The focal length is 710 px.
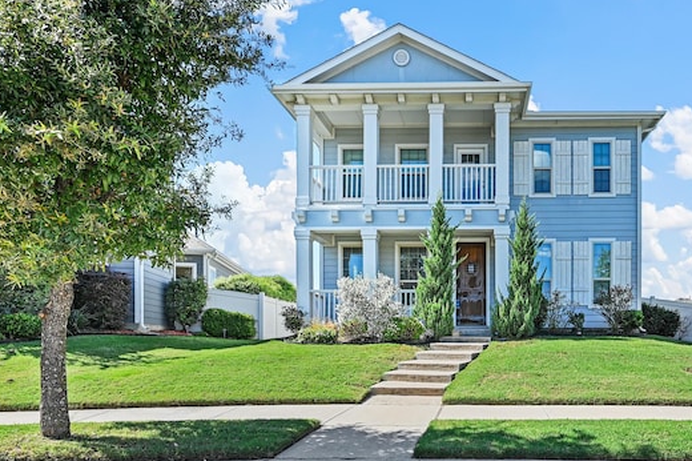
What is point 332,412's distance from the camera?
9.67 metres

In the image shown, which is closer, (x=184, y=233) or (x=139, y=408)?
(x=184, y=233)

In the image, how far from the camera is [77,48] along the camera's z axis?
20.6ft

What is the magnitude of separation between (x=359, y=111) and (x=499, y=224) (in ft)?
15.1

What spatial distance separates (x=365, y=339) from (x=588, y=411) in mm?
6790

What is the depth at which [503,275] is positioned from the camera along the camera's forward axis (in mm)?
17187

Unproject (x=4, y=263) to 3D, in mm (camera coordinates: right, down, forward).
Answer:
(-3501, 336, 7499)

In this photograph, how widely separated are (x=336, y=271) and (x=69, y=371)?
8.86 meters

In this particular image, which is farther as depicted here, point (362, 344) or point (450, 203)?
point (450, 203)

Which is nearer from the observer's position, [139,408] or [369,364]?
[139,408]

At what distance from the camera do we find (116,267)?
2068cm

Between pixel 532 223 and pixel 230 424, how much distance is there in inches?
399

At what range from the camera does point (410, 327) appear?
15.4 meters

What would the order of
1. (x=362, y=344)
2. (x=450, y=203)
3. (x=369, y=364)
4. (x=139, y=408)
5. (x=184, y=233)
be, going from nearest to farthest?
(x=184, y=233), (x=139, y=408), (x=369, y=364), (x=362, y=344), (x=450, y=203)

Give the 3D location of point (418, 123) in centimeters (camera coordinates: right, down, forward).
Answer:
(199, -293, 1950)

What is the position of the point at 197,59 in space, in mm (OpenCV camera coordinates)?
(-1580, -1825, 7718)

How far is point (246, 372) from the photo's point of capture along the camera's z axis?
12.0m

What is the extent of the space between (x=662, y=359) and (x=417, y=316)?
5431 mm

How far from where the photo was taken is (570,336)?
16.9 m

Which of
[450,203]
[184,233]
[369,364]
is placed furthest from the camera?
[450,203]

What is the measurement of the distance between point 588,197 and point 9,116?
15989mm

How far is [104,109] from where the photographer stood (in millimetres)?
6589

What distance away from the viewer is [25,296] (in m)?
16.8
